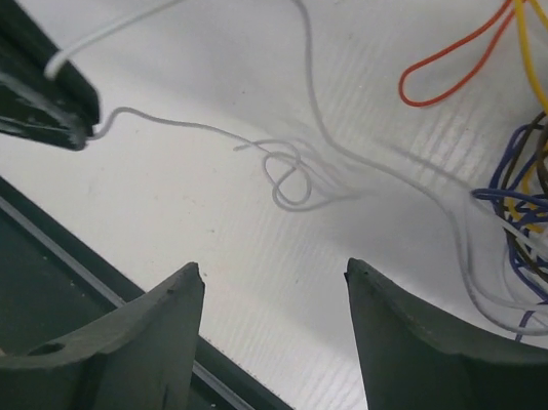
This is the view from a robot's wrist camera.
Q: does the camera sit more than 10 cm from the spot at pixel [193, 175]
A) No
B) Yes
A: B)
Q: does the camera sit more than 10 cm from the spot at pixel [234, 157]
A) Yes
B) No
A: A)
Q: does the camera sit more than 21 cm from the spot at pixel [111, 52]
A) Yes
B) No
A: A)
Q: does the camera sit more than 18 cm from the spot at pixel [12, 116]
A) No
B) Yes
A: A)
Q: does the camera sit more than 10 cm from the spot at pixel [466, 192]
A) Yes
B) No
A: A)
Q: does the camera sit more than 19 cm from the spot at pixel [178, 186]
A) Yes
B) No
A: A)
